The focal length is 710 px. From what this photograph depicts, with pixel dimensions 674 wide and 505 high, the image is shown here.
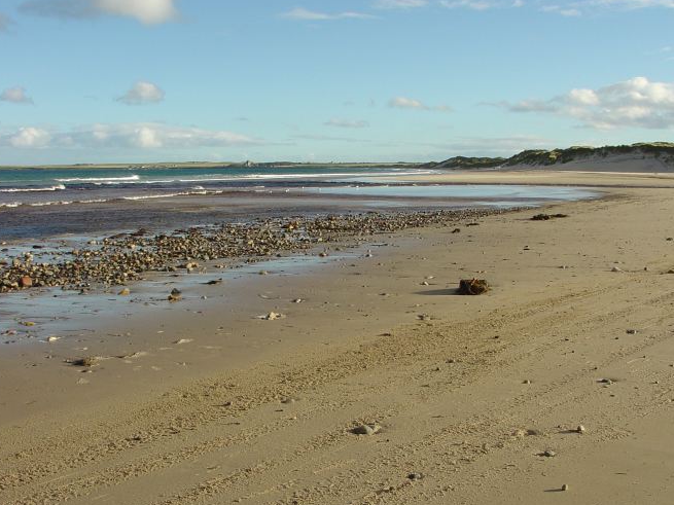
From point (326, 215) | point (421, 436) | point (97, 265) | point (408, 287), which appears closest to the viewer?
point (421, 436)

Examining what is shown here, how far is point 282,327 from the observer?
29.0 feet

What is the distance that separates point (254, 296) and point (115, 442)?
577 centimetres

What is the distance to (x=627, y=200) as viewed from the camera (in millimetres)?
30670

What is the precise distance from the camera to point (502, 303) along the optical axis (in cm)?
981

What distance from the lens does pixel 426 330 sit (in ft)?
27.8

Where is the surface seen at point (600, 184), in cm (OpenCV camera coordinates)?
(1804, -465, 4819)

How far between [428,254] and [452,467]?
1067 centimetres

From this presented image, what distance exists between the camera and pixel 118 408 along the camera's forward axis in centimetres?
594

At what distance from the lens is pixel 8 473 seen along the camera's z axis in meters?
4.69

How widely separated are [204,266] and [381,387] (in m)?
8.47

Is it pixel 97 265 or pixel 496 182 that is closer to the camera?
pixel 97 265

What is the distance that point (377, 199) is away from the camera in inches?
1546

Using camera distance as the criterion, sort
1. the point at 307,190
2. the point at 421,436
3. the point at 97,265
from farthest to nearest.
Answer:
the point at 307,190 > the point at 97,265 > the point at 421,436

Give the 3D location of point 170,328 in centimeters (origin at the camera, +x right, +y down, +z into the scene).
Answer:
(-205, 94, 888)

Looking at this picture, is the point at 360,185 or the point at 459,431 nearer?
the point at 459,431

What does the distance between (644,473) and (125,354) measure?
5.33 metres

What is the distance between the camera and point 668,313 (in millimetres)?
8670

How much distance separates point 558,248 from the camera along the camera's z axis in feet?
50.2

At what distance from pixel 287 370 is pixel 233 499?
109 inches

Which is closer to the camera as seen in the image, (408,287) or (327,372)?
(327,372)

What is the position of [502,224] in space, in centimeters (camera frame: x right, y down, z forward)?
(500, -84, 2134)

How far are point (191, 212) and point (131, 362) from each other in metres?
25.2
